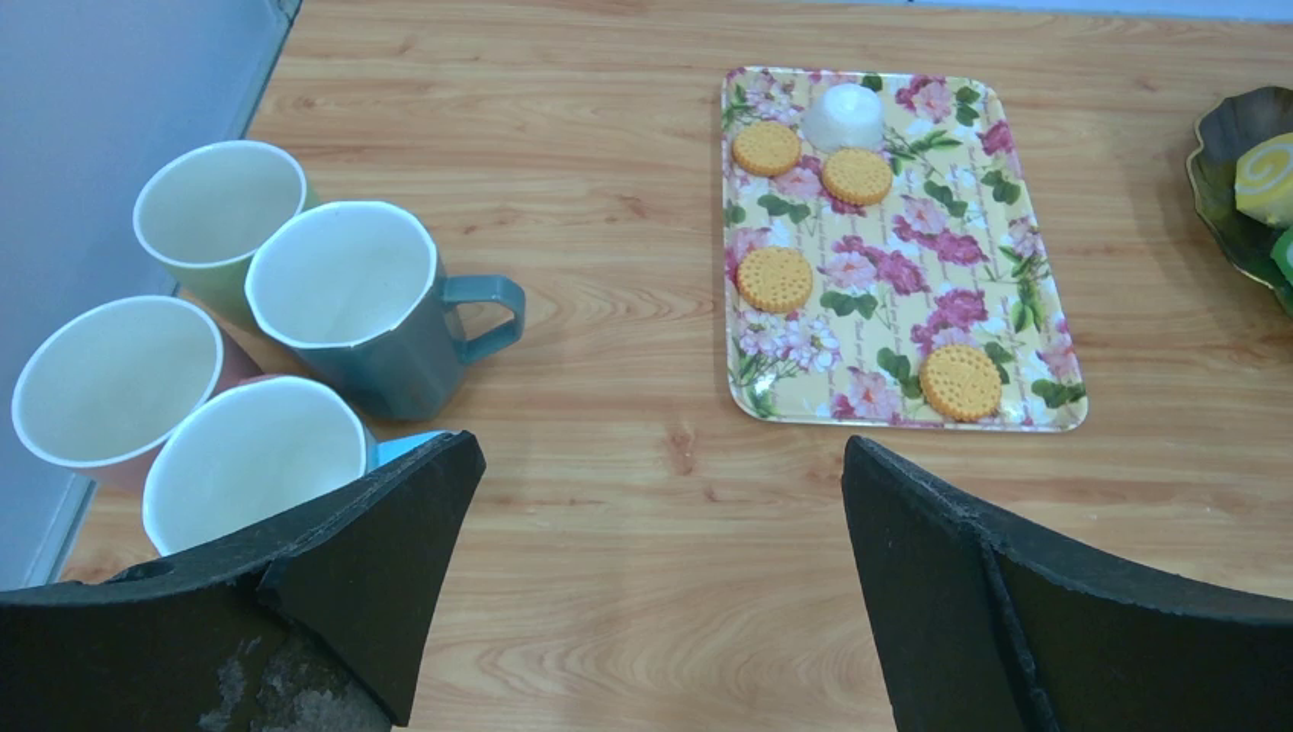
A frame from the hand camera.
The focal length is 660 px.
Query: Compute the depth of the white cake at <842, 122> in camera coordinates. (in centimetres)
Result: 46.5 cm
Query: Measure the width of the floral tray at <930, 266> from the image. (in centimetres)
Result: 21.3 cm
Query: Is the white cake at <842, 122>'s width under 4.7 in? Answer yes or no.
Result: Yes
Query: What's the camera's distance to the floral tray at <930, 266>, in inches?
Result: 17.3 in
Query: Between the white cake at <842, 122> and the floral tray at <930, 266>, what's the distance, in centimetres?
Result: 12.1 cm
